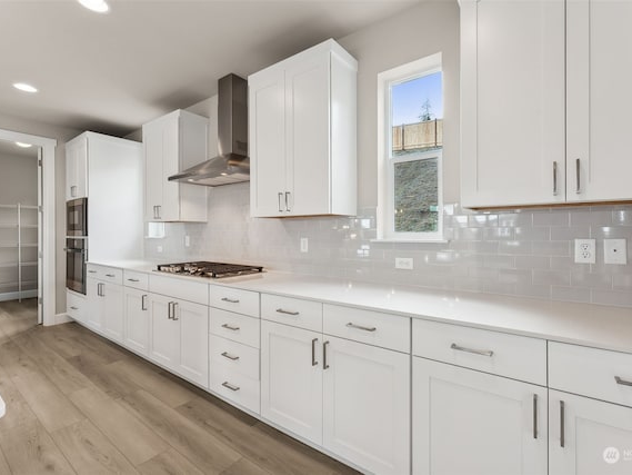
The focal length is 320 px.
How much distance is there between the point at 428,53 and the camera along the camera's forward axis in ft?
6.64

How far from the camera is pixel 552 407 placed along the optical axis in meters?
1.09

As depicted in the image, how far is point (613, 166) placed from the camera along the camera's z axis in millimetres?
1202

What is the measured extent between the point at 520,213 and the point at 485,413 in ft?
3.38

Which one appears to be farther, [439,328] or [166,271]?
[166,271]

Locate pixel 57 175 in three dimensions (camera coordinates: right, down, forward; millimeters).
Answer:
(-3448, -831, 4457)

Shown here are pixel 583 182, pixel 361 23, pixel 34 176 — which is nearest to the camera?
pixel 583 182

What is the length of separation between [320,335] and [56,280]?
4.46 m

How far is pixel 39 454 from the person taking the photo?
1.90m

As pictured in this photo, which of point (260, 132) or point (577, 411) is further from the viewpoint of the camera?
point (260, 132)

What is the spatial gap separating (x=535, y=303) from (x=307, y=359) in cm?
122

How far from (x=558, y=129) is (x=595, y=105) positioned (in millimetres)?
142

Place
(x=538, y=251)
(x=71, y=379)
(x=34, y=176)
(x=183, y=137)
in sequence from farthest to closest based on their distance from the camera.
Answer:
(x=34, y=176), (x=183, y=137), (x=71, y=379), (x=538, y=251)

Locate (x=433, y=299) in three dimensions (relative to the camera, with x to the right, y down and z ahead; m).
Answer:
(0.62, 0.32, 1.65)

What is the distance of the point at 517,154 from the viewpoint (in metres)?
1.41

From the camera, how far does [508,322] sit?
4.04ft

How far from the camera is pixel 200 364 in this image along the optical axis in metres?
2.47

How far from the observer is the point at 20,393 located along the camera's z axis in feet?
8.56

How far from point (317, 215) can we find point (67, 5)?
6.82ft

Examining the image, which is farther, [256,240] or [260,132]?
[256,240]

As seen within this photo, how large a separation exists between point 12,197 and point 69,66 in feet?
15.3

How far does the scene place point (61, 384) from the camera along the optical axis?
273 cm

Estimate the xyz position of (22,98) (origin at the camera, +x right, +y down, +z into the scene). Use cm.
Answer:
(-311, -148, 356)
